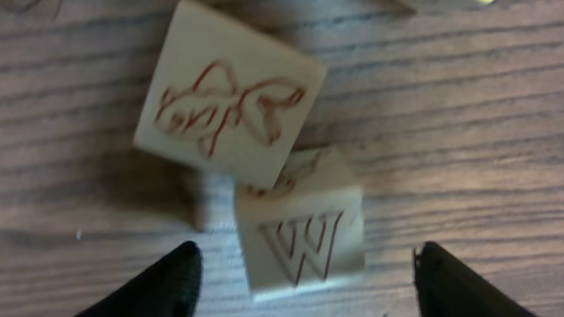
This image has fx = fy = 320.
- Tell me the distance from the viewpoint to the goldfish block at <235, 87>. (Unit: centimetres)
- 6.3 centimetres
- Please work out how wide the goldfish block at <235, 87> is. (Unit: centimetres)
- 3.0 centimetres
